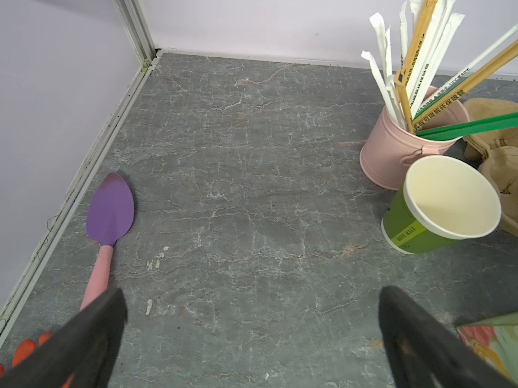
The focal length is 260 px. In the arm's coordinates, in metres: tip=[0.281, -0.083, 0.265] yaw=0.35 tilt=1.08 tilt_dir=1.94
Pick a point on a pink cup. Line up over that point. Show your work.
Pink cup: at (392, 149)
Where the gripper would land: (251, 339)
Error right in the image ~ 0.192 m
Error up in the image ~ 0.191 m
Image right, in the arm's axes = (cos(yaw), sin(yaw)) = (cos(0.35), sin(0.35)) = (0.939, 0.343)
Image up, in the arm's axes = (-sin(yaw), cos(yaw)) = (-0.343, 0.939)
Move = error right * image right + error up * image up = 0.192 * (0.939, 0.343) + 0.191 * (-0.343, 0.939) = (0.115, 0.245) m
Target = tip + move = (0.281, -0.083) + (0.115, 0.245) = (0.396, 0.162) m
Length of the move = sqrt(0.115**2 + 0.245**2) = 0.271 m
Lined up already (within 0.02 m)? 0.271 >= 0.02, so no
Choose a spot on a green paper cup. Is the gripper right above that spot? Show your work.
Green paper cup: at (443, 210)
Where the gripper would land: (251, 339)
Error right in the image ~ 0.243 m
Error up in the image ~ 0.120 m
Image right, in the arm's axes = (cos(yaw), sin(yaw)) = (cos(0.35), sin(0.35)) = (0.939, 0.343)
Image up, in the arm's axes = (-sin(yaw), cos(yaw)) = (-0.343, 0.939)
Move = error right * image right + error up * image up = 0.243 * (0.939, 0.343) + 0.120 * (-0.343, 0.939) = (0.187, 0.196) m
Target = tip + move = (0.281, -0.083) + (0.187, 0.196) = (0.468, 0.113) m
Length of the move = sqrt(0.187**2 + 0.196**2) = 0.271 m
Lined up (within 0.02 m)? 0.271 >= 0.02, so no
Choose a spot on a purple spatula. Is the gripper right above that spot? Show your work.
Purple spatula: at (110, 214)
Where the gripper would land: (251, 339)
Error right in the image ~ -0.210 m
Error up in the image ~ 0.150 m
Image right, in the arm's axes = (cos(yaw), sin(yaw)) = (cos(0.35), sin(0.35)) = (0.939, 0.343)
Image up, in the arm's axes = (-sin(yaw), cos(yaw)) = (-0.343, 0.939)
Move = error right * image right + error up * image up = -0.210 * (0.939, 0.343) + 0.150 * (-0.343, 0.939) = (-0.249, 0.069) m
Target = tip + move = (0.281, -0.083) + (-0.249, 0.069) = (0.032, -0.014) m
Length of the move = sqrt((-0.249)**2 + 0.069**2) = 0.258 m
Lined up (within 0.02 m)? 0.258 >= 0.02, so no
